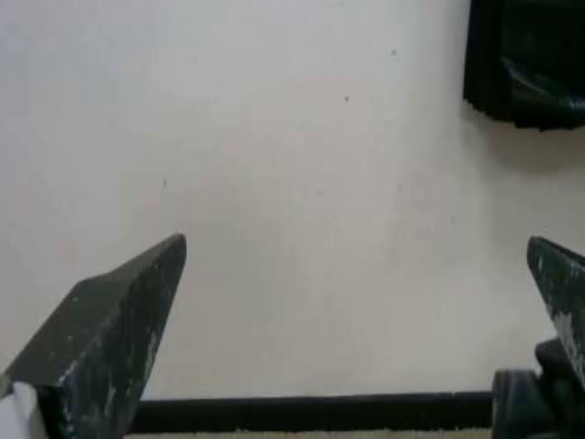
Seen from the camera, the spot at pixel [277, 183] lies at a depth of 0.606 metres.
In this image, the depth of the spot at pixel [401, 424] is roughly 0.698 metres.
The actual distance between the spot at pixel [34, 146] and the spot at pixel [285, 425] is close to 0.517 metres.
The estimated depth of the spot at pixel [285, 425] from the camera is 0.728 metres.
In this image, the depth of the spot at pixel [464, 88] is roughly 0.509 metres.
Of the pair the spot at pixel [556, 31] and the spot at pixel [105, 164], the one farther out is the spot at pixel [105, 164].
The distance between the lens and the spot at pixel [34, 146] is 0.642 metres.
